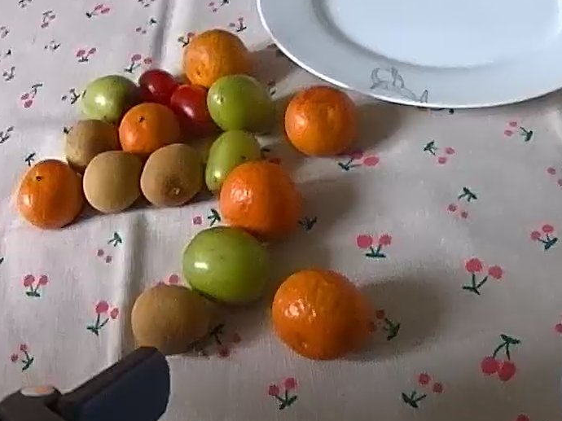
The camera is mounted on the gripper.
To get the white plate at (x=439, y=0) over to the tangerine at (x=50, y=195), would it have to go right or left in the image? left
So if the orange at (x=317, y=312) were to go to where the white plate at (x=439, y=0) is, what's that move in the camera's left/right, up/down and forward/back? No need to be exact. right 0.06 meters; up 0.15 meters; forward 0.12 meters
Relative to the photo, should the white plate at (x=439, y=0) be pushed down or up so it arrives at the tangerine? down
For grasp planning: is the width of the orange at (x=317, y=312) less than 0.07 meters? yes
